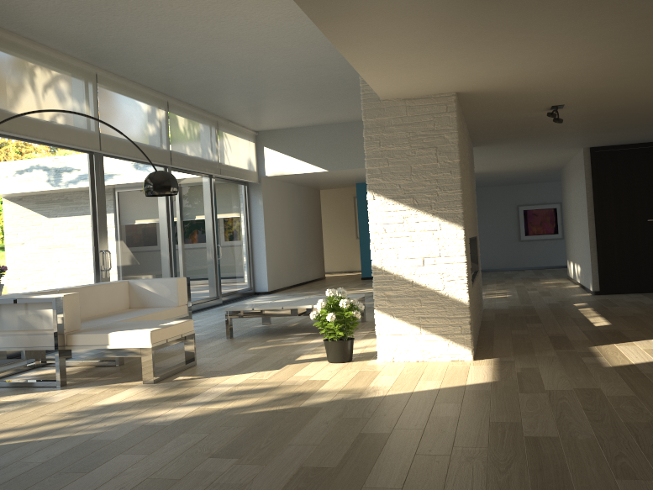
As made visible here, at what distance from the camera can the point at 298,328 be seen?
8.12 m

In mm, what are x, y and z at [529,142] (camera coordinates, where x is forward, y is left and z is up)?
(8962, -2405, 1222)

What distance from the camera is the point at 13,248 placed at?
22.2ft

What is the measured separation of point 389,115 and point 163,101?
207 inches

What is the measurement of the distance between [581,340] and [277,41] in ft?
13.8

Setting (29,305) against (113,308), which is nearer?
(29,305)

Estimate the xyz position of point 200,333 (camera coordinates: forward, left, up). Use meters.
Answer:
(8.16, 1.39, -0.97)

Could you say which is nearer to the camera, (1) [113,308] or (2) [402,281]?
(2) [402,281]

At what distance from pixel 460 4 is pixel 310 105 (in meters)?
8.31

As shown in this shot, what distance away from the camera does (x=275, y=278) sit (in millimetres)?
14342

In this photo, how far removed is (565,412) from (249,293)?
10129 mm

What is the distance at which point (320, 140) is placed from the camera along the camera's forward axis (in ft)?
44.6

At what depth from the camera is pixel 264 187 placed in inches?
551

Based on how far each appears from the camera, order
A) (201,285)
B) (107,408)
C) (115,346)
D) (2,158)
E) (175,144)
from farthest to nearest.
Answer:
(201,285)
(175,144)
(2,158)
(115,346)
(107,408)

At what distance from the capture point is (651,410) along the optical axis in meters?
3.76

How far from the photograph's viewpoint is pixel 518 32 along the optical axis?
3912mm

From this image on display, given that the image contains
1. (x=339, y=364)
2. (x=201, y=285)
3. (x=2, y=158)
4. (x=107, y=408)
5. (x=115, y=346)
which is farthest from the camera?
(x=201, y=285)

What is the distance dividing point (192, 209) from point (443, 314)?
6.40 m

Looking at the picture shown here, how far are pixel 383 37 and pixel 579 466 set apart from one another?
221 centimetres

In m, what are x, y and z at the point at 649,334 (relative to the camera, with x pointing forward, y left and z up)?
(6.26, -2.64, -0.73)

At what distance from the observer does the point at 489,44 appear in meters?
4.13

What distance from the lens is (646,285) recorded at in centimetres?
991
